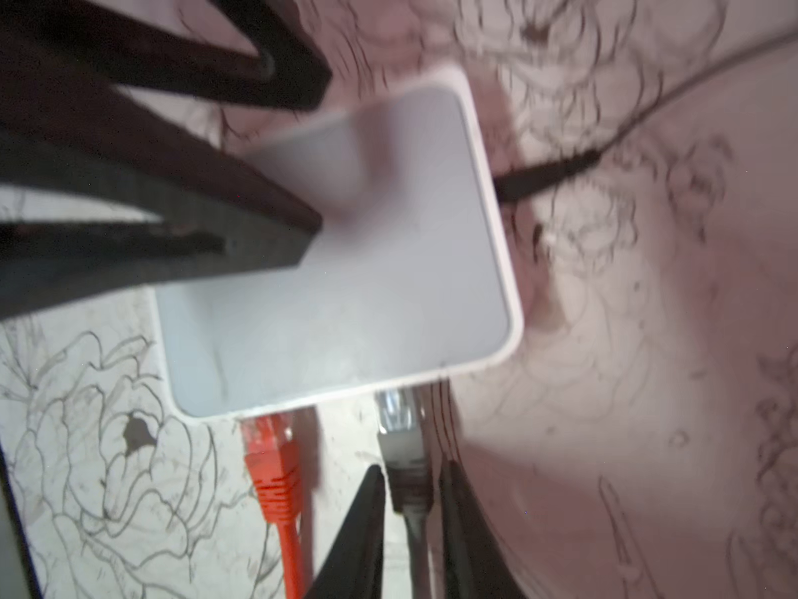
- Robot, how far forward along the tool axis is the orange plug @ (272, 456) from your fingertips?
- Roughly 0.009 m
- teleop check: sideways distance from claw to the orange plug @ (272, 456)?
- Left 0.041 m
